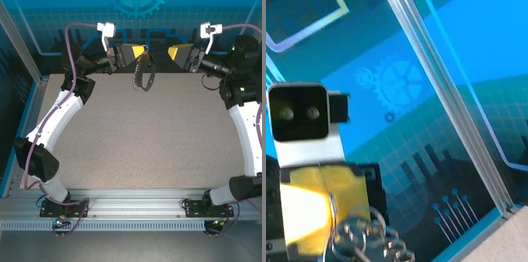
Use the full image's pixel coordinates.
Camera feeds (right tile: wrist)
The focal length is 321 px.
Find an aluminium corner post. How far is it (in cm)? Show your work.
Position in the image: (449, 99)
Edge pixels: (437, 95), (455, 86)
Size in pixels = sqrt((455 - 437)^2 + (95 - 86)^2) = 20 px
Physical size: about 5.4 cm
Distance from the camera = focal length * physical size / size in pixels = 321 * 5.4 / 20 = 86.7 cm
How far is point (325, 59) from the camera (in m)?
0.768
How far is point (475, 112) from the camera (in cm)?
86.3
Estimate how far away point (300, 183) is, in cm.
18.2
